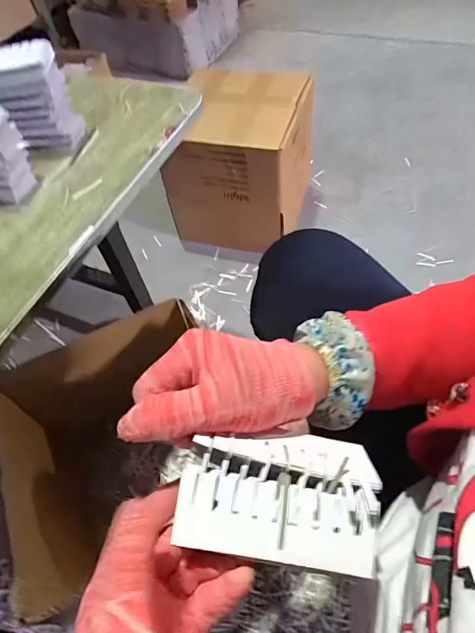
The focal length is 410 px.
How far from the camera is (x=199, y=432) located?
0.782 feet

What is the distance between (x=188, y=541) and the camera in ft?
0.756

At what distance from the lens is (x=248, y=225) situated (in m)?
0.997

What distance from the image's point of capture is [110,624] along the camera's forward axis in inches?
6.97

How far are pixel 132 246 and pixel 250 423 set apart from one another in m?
0.941

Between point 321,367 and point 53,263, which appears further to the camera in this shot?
point 53,263

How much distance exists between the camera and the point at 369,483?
0.238m

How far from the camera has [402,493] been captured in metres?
0.366

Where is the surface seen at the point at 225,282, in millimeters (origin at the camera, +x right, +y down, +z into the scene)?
(-30, -83, 989)

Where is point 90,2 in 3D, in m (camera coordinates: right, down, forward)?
(-0.613, -1.310, 1.705)

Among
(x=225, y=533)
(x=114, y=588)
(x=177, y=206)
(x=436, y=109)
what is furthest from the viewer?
(x=436, y=109)

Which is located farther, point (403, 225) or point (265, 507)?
point (403, 225)

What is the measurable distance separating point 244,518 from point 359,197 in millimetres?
1011

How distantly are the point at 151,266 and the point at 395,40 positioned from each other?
3.980ft

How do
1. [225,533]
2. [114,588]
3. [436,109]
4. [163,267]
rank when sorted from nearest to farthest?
[114,588] < [225,533] < [163,267] < [436,109]

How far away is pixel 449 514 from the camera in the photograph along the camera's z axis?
229 mm

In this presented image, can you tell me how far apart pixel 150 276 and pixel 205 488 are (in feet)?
3.191

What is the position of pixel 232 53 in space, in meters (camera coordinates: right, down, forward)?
(-0.022, -1.079, 1.679)

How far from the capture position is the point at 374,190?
1096mm

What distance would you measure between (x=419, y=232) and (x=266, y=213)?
18.39 inches

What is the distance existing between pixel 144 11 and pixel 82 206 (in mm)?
1385

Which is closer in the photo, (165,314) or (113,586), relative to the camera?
(113,586)

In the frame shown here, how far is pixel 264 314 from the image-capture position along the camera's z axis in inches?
17.83
